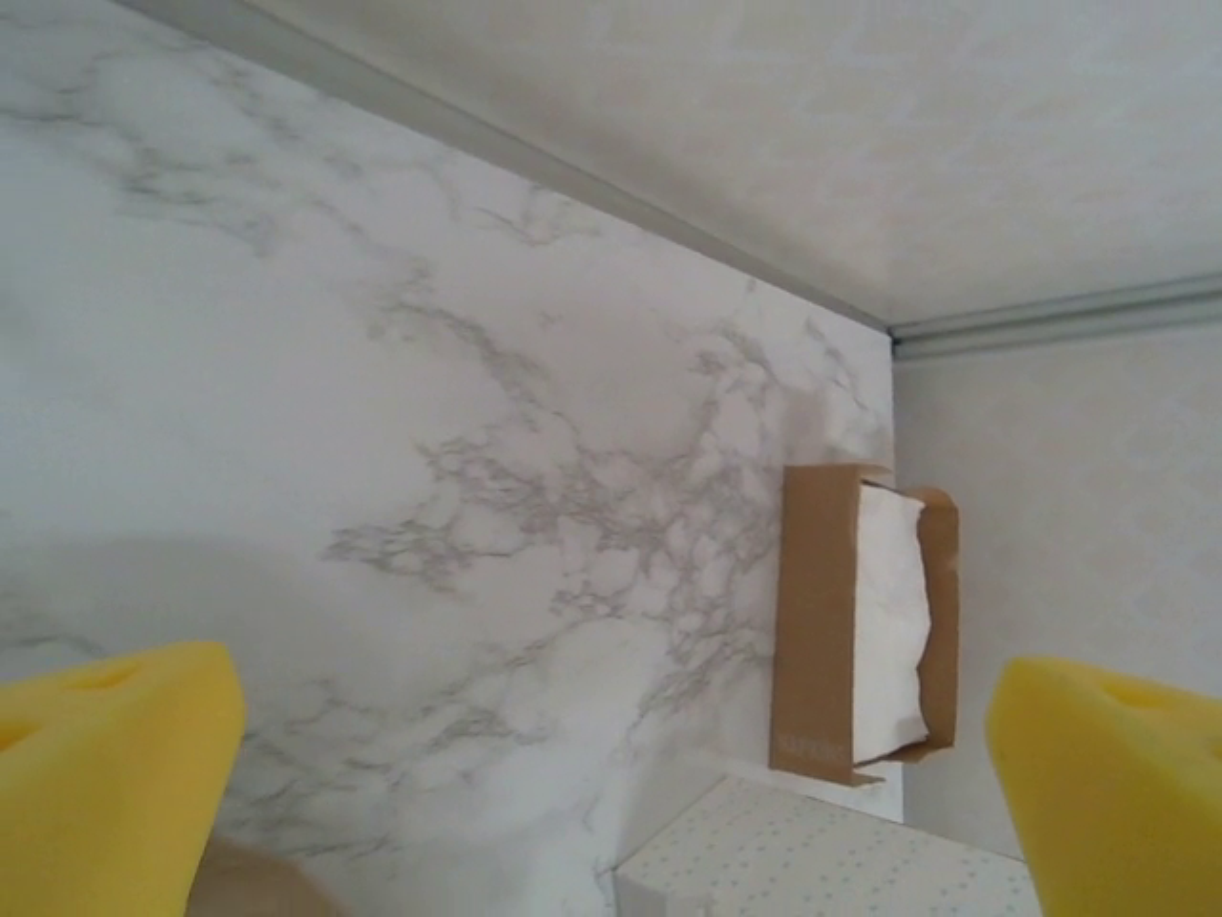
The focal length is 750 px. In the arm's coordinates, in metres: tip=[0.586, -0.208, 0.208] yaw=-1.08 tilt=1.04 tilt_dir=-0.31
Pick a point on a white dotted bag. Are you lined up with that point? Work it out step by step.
White dotted bag: pixel (821, 860)
Spot straight below the gripper: (113, 606)
Error right in the picture ≈ 0.280 m
Error up in the picture ≈ -0.128 m
Picture right, in the arm's axes = (cos(yaw), sin(yaw)) = (cos(-1.08), sin(-1.08)) = (0.471, -0.882)
Picture up, in the arm's axes = (-sin(yaw), cos(yaw)) = (0.882, 0.471)
Move = error right × picture right + error up × picture up = 0.280 × (0.471, -0.882) + (-0.128) × (0.882, 0.471) = (0.019, -0.307) m
Target = tip + move = (0.586, -0.208) + (0.019, -0.307) = (0.605, -0.515) m
Distance to move = √(0.019² + (-0.307)²) = 0.308 m
Lined up (within 0.02 m)? 0.308 ≥ 0.02, so no
